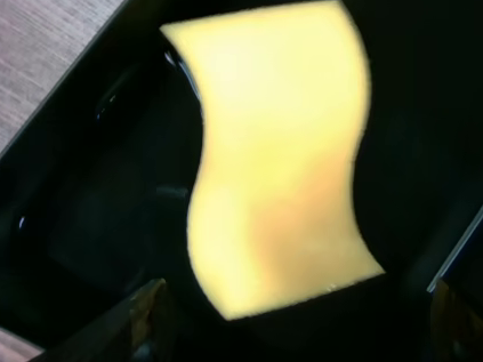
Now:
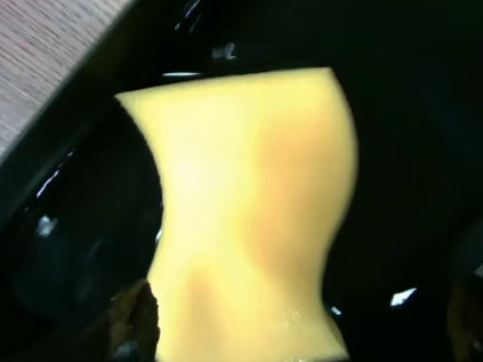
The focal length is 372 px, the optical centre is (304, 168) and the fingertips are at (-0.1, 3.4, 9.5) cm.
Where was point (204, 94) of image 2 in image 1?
[237, 24]
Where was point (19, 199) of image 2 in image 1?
[66, 141]
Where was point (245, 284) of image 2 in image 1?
[283, 203]
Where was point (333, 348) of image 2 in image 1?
[371, 266]
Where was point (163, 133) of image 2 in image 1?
[203, 59]
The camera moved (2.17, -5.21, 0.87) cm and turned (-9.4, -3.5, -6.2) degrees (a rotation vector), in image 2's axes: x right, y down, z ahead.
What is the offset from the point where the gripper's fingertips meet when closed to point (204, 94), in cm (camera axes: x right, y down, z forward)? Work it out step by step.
Same point in image 1: (237, 24)
Lens distortion: small
Corrected for the turn = (237, 24) rotated by (9.4, 3.5, 6.2) degrees = (276, -56)
Shift in y = -56 − 94 = -150 px
Pixels from centre = -56 − 168 = -224 px
Depth = (focal length × move down − pixels from centre × move ahead) ÷ shift = (372 × (-5.21) − (-224) × 0.87) ÷ (-150) = (-1938.12 − (-194.88)) ÷ (-150) = -1743.24 ÷ (-150) = 11.6 cm
Right of the camera = (x − centre x) × depth ÷ focal length = (204 − 304) × 11.6 ÷ 372 = -3.1 cm
Down from the camera = (y − centre y) × depth ÷ focal length = (94 − 168) × 11.6 ÷ 372 = -2.3 cm
Offset = (right, down, depth) − fingertips = (-3.1, -2.3, 11.6) − (-0.1, 3.4, 9.5) = (-3.0, -5.7, 2.1) cm
Would closing now pinch that exact spot? no
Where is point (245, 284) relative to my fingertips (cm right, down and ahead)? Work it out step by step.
Same point in image 1: (283, 203)
Lens distortion: small
Corrected for the turn = (283, 203) rotated by (9.4, 3.5, 6.2) degrees = (305, 141)
Shift in y = 141 − 284 = -143 px
Pixels from centre = 141 − 168 = -27 px
Depth = (focal length × move down − pixels from centre × move ahead) ÷ shift = (372 × (-5.21) − (-27) × 0.87) ÷ (-143) = (-1938.12 − (-23.49)) ÷ (-143) = -1914.63 ÷ (-143) = 13.4 cm
Right of the camera = (x − centre x) × depth ÷ focal length = (245 − 304) × 13.4 ÷ 372 = -2.1 cm
Down from the camera = (y − centre y) × depth ÷ focal length = (284 − 168) × 13.4 ÷ 372 = 4.2 cm
Offset = (right, down, depth) − fingertips = (-2.1, 4.2, 13.4) − (-0.1, 3.4, 9.5) = (-2.0, 0.8, 3.9) cm
Would closing now pinch that exact spot? no
